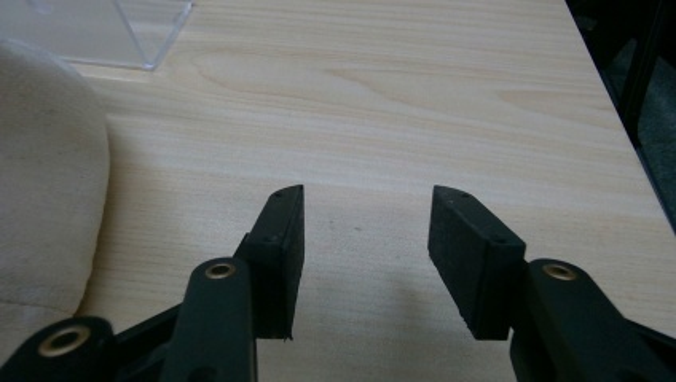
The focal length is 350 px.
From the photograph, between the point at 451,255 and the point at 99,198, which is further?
the point at 99,198

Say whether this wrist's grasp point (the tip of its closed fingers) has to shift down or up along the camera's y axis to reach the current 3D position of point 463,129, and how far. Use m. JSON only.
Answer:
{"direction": "up", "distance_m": 0.036}

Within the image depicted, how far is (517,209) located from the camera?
13.5 centimetres

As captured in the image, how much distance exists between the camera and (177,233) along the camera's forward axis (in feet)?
0.415

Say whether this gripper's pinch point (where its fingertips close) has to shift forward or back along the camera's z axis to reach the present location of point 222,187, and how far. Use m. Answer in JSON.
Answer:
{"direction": "forward", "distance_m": 0.025}

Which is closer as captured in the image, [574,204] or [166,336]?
[166,336]

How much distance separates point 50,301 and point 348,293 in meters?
0.086

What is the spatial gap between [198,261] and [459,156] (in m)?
0.112

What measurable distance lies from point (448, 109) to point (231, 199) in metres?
0.106

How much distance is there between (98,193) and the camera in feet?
0.390

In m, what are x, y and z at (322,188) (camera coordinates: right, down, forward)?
(-0.005, -0.001, 0.138)

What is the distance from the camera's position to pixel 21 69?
0.316 ft

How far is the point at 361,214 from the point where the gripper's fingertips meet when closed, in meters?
0.020

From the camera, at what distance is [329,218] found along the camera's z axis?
13.1cm

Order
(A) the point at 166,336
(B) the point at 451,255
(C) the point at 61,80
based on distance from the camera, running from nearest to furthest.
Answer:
(A) the point at 166,336
(B) the point at 451,255
(C) the point at 61,80

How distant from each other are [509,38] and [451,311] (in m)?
0.159

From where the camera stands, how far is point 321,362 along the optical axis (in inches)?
4.13

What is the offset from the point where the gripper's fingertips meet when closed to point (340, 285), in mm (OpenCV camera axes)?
(-8, 24, 5)

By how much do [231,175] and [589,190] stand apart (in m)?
0.146

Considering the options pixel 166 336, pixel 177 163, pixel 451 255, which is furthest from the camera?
pixel 177 163

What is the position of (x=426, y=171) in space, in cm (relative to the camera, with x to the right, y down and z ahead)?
(3.7, -0.9, 14.4)

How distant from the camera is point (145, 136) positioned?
0.494 feet

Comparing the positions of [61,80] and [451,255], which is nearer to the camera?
[451,255]

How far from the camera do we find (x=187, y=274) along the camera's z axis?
119mm

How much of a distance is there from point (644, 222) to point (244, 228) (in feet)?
0.505

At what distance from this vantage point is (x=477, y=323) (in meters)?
0.074

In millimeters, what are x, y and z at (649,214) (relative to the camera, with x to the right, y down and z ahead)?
(123, 9, 135)
